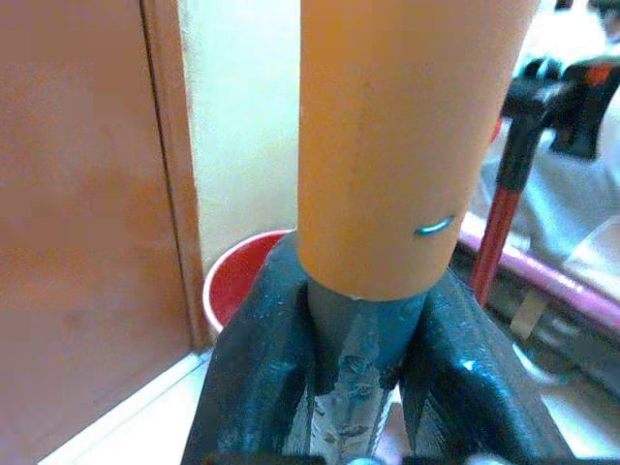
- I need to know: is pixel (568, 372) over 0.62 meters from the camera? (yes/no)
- yes
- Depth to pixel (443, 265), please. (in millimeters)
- Close to 62 millimeters.
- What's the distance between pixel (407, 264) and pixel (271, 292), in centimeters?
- Approximately 2.4 centimeters.
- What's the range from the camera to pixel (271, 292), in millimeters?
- Around 69 millimeters.
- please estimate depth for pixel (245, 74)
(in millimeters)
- It's about 620 millimeters away.
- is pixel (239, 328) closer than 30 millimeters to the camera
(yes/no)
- no
